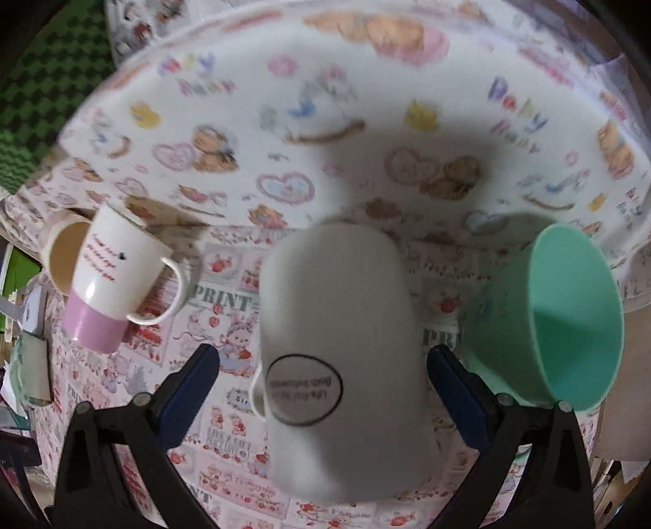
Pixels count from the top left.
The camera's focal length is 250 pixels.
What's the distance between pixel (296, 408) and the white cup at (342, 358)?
Straight line: 1.0 inches.
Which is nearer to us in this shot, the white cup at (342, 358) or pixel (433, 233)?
I'd say the white cup at (342, 358).
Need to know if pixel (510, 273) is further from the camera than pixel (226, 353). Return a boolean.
false
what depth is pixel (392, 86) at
Around 2.7 inches.
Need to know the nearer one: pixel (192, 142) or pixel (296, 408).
Pixel (296, 408) is the nearer one.
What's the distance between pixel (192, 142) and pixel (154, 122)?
The distance is about 1.0 inches.
